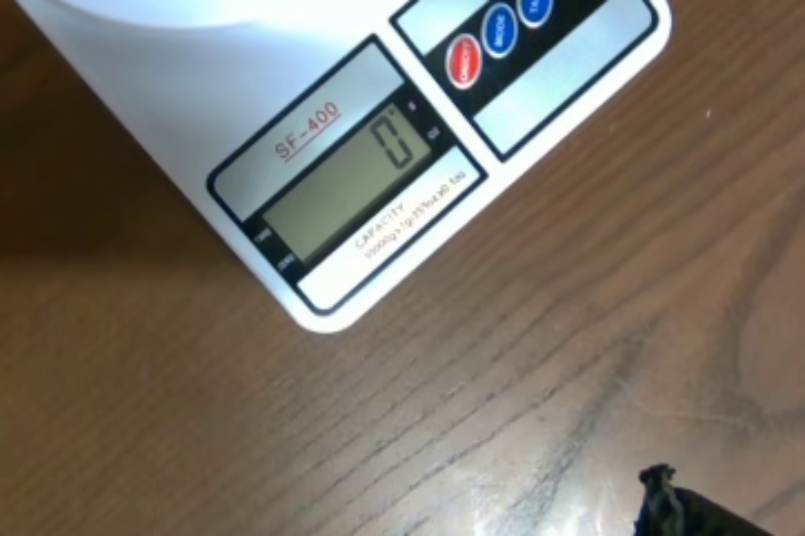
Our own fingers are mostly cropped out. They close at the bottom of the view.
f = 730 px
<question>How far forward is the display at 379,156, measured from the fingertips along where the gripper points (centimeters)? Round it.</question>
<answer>about 14 centimeters</answer>
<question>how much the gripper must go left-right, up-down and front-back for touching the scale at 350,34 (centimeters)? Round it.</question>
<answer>right: 2 centimeters / up: 4 centimeters / forward: 15 centimeters</answer>
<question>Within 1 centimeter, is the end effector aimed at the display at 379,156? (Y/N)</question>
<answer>N</answer>
